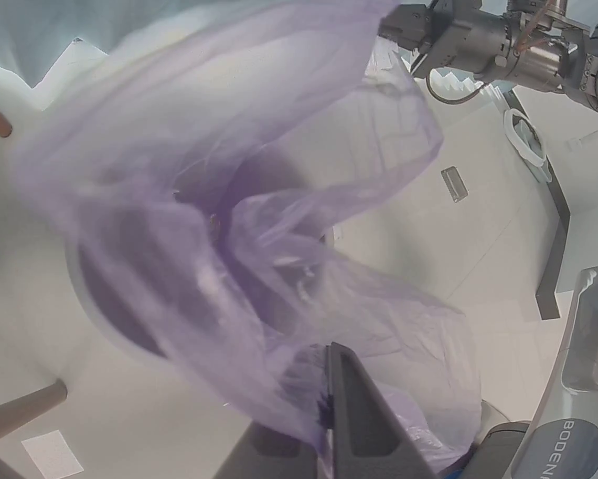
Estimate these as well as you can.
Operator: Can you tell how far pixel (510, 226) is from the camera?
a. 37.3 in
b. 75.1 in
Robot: a
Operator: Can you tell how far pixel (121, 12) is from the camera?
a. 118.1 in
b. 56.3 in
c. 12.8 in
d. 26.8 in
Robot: c
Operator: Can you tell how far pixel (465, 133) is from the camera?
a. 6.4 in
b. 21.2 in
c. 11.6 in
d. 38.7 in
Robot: d
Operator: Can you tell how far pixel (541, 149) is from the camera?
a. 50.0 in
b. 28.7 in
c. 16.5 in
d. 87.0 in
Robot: a
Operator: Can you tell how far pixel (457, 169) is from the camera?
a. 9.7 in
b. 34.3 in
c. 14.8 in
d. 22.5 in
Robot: b
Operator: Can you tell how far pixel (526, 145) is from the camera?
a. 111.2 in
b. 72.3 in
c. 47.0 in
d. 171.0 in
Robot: c
